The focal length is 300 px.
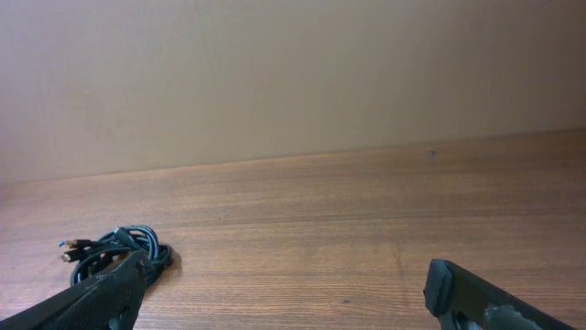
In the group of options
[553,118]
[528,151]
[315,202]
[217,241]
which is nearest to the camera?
[217,241]

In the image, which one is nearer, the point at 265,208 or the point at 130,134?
the point at 265,208

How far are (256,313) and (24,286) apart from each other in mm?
334

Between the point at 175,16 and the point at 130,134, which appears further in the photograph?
the point at 130,134

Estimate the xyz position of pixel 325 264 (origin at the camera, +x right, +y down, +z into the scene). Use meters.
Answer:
(0.042, 0.117, 0.348)

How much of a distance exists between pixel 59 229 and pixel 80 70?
0.326 meters

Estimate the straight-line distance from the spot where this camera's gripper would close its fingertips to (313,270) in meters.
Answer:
0.264

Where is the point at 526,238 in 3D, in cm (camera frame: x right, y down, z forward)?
(27.0, 8.5, 33.6)

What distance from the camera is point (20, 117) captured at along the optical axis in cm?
67.3

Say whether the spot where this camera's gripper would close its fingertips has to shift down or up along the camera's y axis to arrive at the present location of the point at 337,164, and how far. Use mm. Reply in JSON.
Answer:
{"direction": "up", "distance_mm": 35}

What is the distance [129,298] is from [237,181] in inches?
19.51

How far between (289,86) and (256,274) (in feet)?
1.205

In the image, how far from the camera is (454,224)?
0.376 meters

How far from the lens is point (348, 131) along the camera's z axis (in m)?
0.612

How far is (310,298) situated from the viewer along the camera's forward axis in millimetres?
309

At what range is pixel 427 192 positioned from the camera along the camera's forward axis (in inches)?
17.61

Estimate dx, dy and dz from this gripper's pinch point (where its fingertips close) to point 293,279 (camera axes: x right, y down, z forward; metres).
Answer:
(0.004, 0.095, 0.240)

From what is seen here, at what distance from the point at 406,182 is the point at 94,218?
1.785ft

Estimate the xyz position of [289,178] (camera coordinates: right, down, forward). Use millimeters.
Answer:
(0, 26, 557)

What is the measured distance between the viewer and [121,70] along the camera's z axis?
601mm

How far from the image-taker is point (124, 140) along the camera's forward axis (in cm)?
67.3

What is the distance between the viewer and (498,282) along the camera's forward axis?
0.291 metres

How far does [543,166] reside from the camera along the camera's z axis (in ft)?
1.516

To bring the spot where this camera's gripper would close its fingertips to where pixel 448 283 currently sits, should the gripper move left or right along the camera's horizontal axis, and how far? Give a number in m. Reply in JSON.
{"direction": "right", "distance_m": 0.046}

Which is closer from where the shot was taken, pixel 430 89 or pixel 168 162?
pixel 430 89

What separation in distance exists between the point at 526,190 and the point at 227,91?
528 millimetres

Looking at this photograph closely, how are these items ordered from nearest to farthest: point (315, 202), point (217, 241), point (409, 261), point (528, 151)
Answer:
point (409, 261)
point (217, 241)
point (315, 202)
point (528, 151)
